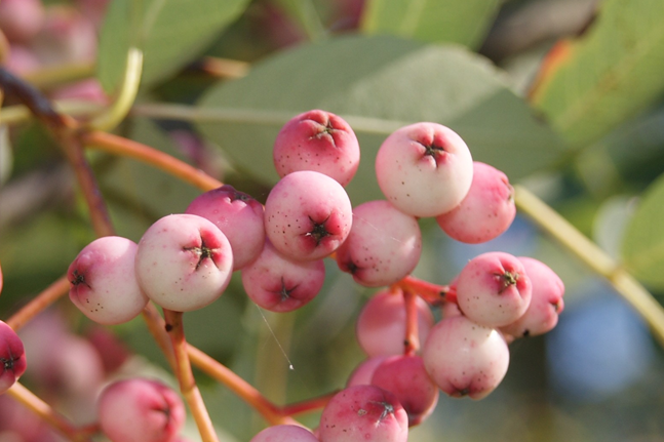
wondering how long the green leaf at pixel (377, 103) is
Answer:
Approx. 3.8 centimeters
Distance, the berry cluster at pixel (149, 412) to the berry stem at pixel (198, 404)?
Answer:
Approx. 0.6 centimeters
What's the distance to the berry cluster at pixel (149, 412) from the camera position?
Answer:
Approx. 13.4 centimeters
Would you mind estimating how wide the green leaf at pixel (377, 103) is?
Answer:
Approx. 1.7 centimeters
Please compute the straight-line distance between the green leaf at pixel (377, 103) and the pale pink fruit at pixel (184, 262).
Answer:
Approx. 4.2 centimeters
